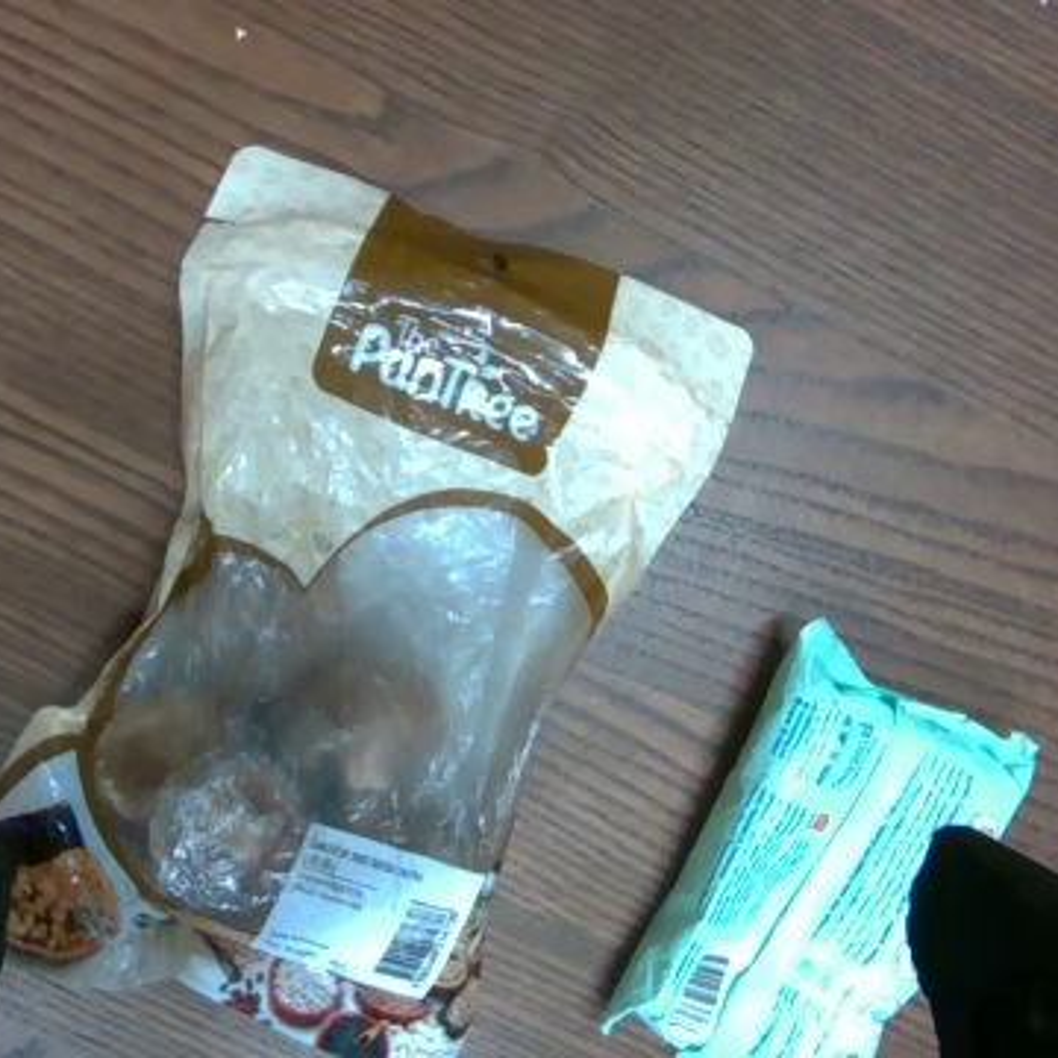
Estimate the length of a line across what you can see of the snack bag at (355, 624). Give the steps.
Real size ≈ 20.8 cm
Opposite edges: (221, 1001), (491, 246)
Apparent size = √((491 − 221)² + (1001 − 246)²) = 802 px
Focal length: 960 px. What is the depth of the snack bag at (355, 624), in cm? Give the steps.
Distance from the camera = focal length × real size ÷ apparent size = 960 × 20.8 ÷ 802 = 24.9 cm
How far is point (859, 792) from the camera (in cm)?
25.7
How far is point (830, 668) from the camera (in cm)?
25.9
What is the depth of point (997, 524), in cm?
28.6
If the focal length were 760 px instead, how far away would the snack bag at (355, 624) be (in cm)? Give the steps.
Distance from the camera = focal length × real size ÷ apparent size = 760 × 20.8 ÷ 802 = 19.7 cm
